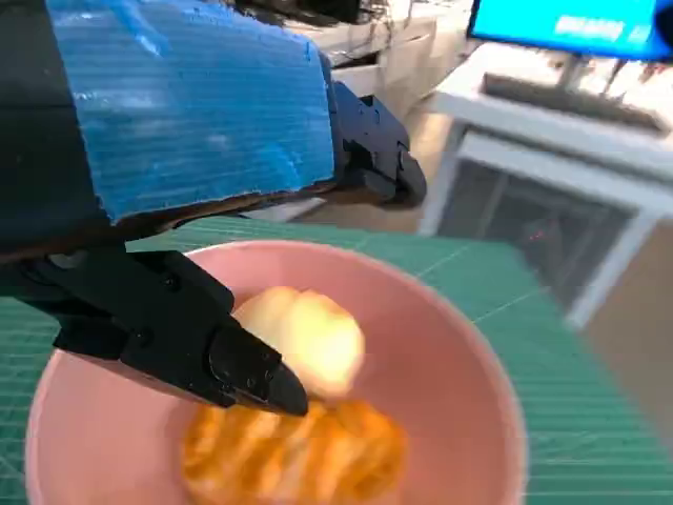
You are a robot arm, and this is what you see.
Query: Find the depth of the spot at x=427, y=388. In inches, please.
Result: approximately 9.5 in
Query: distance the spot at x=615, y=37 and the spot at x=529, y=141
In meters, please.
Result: approximately 0.296 m
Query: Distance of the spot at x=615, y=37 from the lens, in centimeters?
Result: approximately 94.7 cm
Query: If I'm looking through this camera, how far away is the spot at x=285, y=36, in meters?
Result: approximately 0.072 m
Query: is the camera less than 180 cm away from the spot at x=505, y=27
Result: yes
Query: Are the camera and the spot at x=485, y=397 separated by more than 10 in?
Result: no
